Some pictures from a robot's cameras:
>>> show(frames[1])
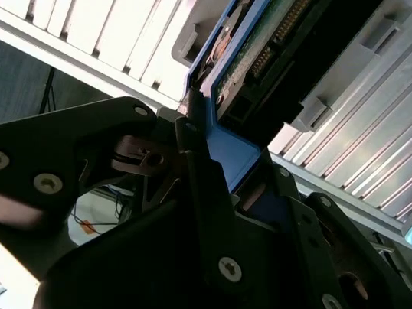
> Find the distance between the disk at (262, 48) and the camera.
11.4 centimetres.
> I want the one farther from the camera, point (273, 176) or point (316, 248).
Point (273, 176).
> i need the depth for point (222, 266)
6.6 centimetres.
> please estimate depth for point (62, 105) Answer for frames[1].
127.5 centimetres.
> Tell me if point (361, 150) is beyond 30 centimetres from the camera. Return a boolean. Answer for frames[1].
True
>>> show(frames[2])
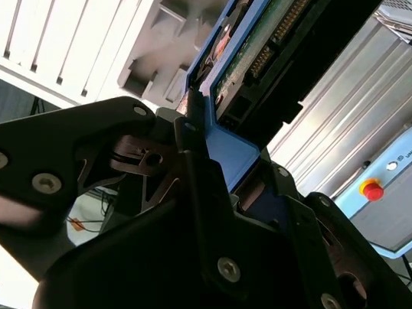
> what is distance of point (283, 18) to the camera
11.4 centimetres.
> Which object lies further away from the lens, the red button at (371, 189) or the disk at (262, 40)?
The red button.
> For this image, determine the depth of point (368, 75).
45.3 centimetres.
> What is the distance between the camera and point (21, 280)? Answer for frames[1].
6.3 centimetres.
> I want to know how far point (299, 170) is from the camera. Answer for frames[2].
54.7 centimetres.
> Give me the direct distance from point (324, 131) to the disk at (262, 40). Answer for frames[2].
42.1 centimetres.
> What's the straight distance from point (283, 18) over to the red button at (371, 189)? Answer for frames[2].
46.4 centimetres.
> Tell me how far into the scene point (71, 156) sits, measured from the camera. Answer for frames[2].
7.8 centimetres.
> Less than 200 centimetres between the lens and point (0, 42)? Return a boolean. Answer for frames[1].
True
